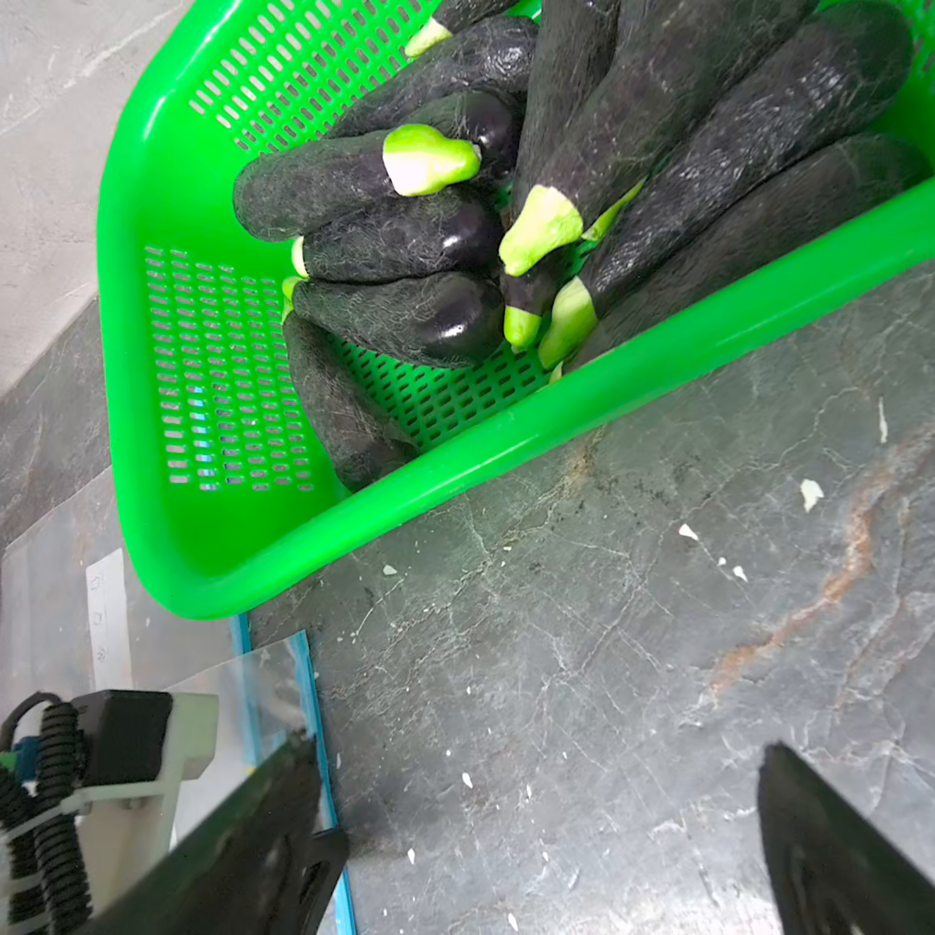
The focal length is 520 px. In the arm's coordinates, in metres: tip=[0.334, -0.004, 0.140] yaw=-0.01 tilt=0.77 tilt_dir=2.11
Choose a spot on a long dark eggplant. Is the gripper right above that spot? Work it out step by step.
Long dark eggplant: at (863, 170)
Going straight down, the gripper lands at: (693, 658)
Gap right in the picture: about 0.068 m
Gap up in the picture: about 0.148 m
Picture right, in the arm's axes = (cos(yaw), sin(yaw)) = (cos(-0.01), sin(-0.01)) = (1.000, -0.010)
Picture up, in the arm's axes = (-sin(yaw), cos(yaw)) = (0.010, 1.000)
Move = gap right * picture right + gap up * picture up = 0.068 * (1.000, -0.010) + 0.148 * (0.010, 1.000) = (0.069, 0.147) m
Goal = tip + move = (0.334, -0.004) + (0.069, 0.147) = (0.403, 0.143) m
Length of the move = sqrt(0.069^2 + 0.147^2) = 0.162 m
Lined up (within 0.02 m)? 0.162 >= 0.02, so no
